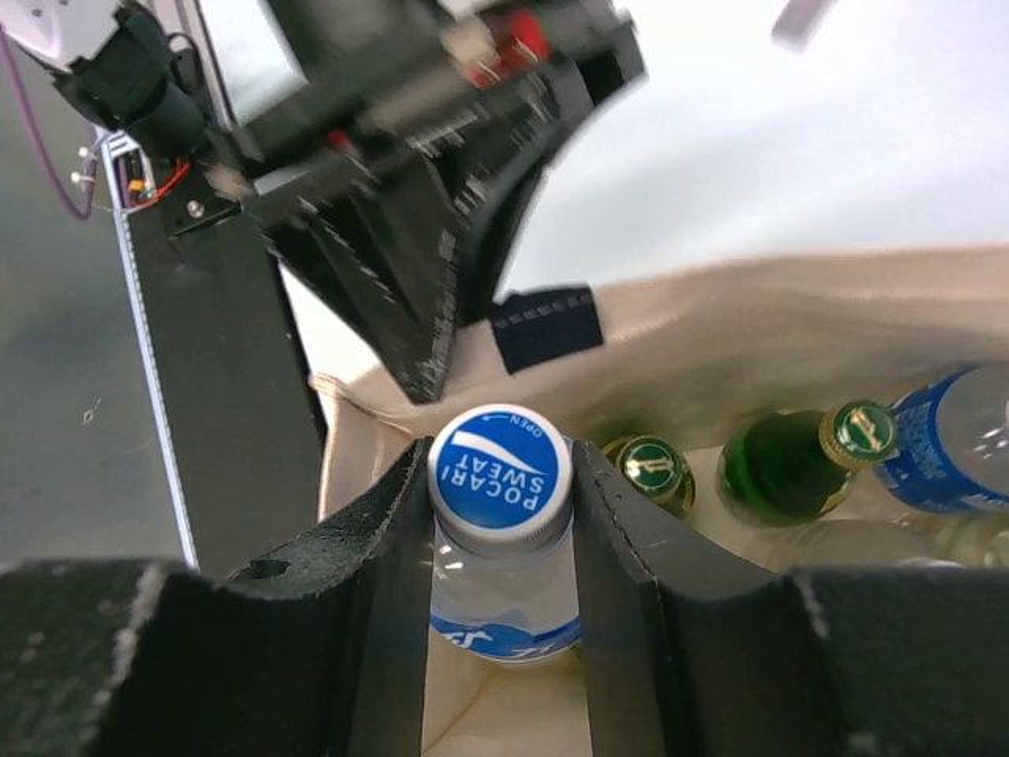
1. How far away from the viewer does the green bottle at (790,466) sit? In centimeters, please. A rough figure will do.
around 30 centimetres
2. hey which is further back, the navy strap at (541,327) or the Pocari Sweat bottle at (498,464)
the navy strap
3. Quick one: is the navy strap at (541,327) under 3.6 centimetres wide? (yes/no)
yes
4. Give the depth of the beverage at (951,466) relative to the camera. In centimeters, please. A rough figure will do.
around 26 centimetres
